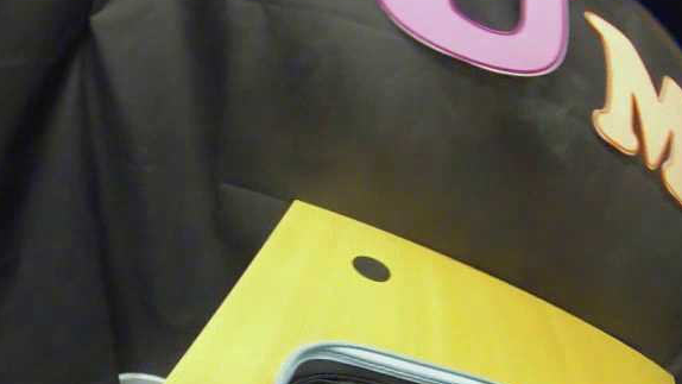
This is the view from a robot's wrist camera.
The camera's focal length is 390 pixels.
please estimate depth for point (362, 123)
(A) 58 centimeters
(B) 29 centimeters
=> (A) 58 centimeters
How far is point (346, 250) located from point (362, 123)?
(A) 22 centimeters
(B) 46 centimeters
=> (A) 22 centimeters
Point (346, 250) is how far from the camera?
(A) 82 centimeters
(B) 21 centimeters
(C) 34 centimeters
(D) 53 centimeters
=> (D) 53 centimeters
